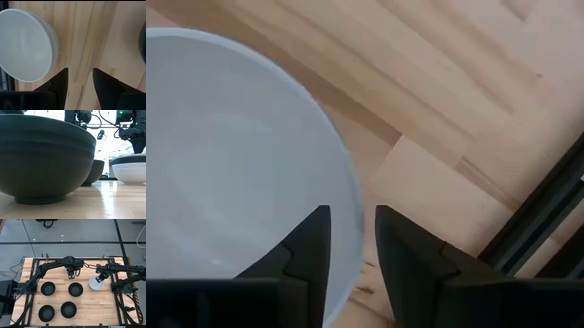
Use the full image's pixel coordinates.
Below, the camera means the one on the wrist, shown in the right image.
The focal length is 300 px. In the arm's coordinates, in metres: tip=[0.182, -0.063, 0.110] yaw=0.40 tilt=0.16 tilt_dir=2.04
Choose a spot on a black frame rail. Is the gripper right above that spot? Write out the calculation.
Black frame rail: pixel (568, 190)
Going straight down, the gripper lands at: (345, 156)
Offset right in the image ≈ 0.173 m
Offset up in the image ≈ -0.025 m
Image right, in the arm's axes = (cos(yaw), sin(yaw)) = (cos(0.40), sin(0.40)) = (0.921, 0.389)
Image up, in the arm's axes = (-sin(yaw), cos(yaw)) = (-0.389, 0.921)
Move = offset right × image right + offset up × image up = 0.173 × (0.921, 0.389) + (-0.025) × (-0.389, 0.921) = (0.169, 0.044) m
New position = tip + move = (0.182, -0.063) + (0.169, 0.044) = (0.351, -0.019) m
Distance to move = √(0.169² + 0.044²) = 0.175 m
Lined up (within 0.02 m)? 0.175 ≥ 0.02, so no
